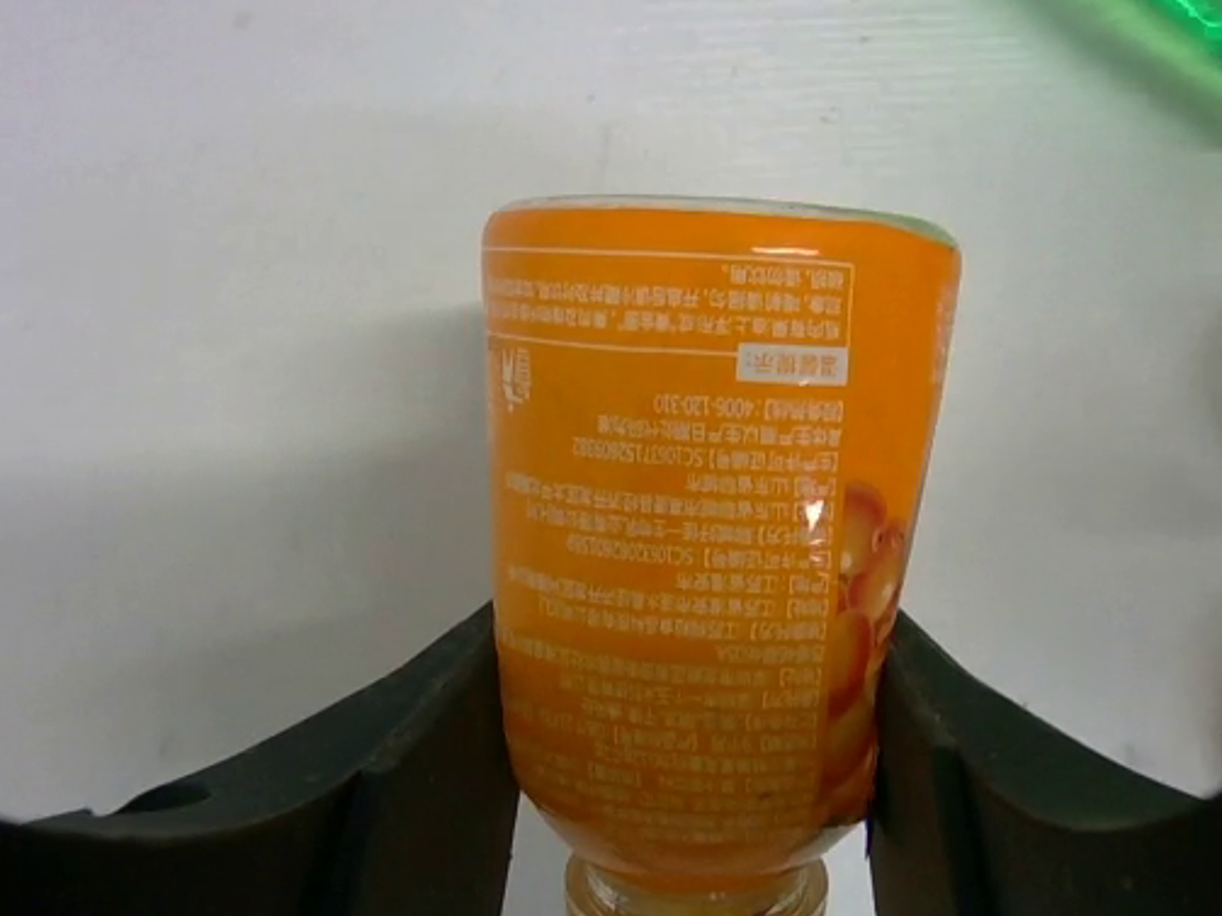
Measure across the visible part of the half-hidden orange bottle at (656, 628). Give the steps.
True size ~ 5.1 cm
Opposite edges: (496, 628), (890, 628)
Size in pixels = 890 - 496 = 394 px
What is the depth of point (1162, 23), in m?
0.21
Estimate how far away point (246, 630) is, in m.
0.18
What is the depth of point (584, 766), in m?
0.08
